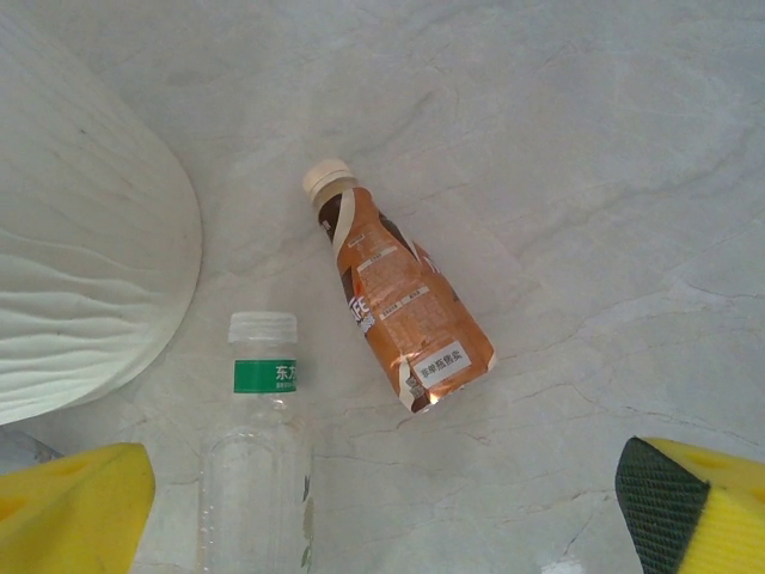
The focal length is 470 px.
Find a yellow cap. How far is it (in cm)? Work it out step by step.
Pixel: (328, 170)
Edges: (304, 188), (345, 163)
Size in pixels = sqrt((345 - 304)^2 + (188 - 163)^2) = 48 px
Physical size ≈ 3.1 cm
Distance = focal length * physical size / size in pixels = 470 * 3.1 / 48 = 30.4 cm
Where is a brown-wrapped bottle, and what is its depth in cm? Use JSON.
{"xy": [432, 347], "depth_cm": 24.2}
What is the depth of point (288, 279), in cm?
31.9
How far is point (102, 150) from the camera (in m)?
0.202
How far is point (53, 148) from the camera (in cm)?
17.2
